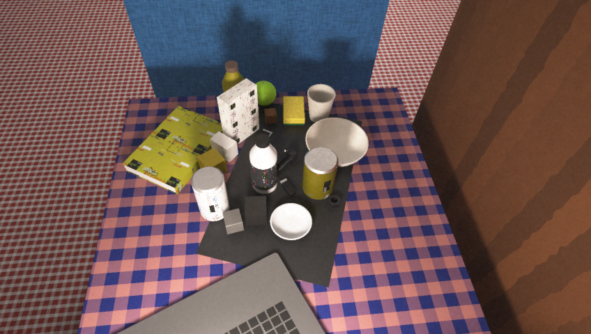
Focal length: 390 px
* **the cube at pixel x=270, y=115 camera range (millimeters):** 1027
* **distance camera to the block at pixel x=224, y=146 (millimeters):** 932
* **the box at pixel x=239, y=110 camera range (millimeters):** 922
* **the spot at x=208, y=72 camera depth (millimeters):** 1354
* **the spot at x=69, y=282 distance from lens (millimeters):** 1477
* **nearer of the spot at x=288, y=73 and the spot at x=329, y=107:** spot at x=329, y=107
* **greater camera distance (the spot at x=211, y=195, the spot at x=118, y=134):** spot at x=118, y=134
